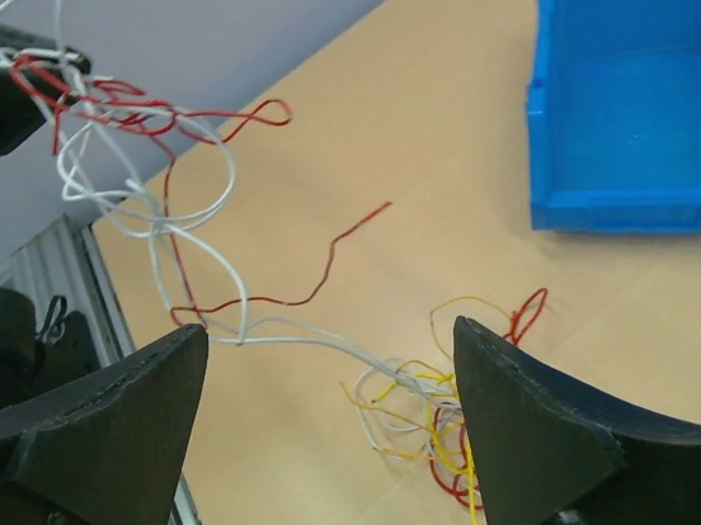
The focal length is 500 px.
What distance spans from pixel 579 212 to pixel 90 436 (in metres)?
0.354

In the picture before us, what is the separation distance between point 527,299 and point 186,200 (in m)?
0.420

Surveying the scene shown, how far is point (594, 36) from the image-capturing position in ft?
1.544

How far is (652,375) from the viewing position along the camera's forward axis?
1.081 ft

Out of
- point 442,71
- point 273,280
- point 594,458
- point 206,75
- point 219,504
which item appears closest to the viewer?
point 594,458

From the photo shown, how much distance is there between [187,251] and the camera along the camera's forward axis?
562 millimetres

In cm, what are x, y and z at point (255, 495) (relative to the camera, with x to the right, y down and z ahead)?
(-7.3, 18.0, 38.3)

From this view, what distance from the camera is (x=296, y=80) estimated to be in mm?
667

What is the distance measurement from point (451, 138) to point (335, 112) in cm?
16.0

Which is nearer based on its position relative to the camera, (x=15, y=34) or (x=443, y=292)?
(x=15, y=34)

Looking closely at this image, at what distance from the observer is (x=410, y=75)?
1.918 ft

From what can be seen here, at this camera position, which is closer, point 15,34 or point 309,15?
point 15,34

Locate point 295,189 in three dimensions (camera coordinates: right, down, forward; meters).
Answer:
(-0.061, -0.080, 0.551)

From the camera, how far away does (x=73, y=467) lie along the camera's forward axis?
0.076 m

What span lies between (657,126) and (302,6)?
485mm

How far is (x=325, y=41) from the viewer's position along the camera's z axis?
0.739m

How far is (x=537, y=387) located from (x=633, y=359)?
29.7 cm

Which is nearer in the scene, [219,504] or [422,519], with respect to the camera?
[422,519]

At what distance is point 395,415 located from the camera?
14.84 inches

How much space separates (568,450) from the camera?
0.072 meters

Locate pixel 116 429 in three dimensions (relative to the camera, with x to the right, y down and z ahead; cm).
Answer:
(-4.2, 3.0, 8.9)

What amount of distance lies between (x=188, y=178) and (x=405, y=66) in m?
0.302

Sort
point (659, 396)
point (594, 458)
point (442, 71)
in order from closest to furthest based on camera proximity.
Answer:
1. point (594, 458)
2. point (659, 396)
3. point (442, 71)
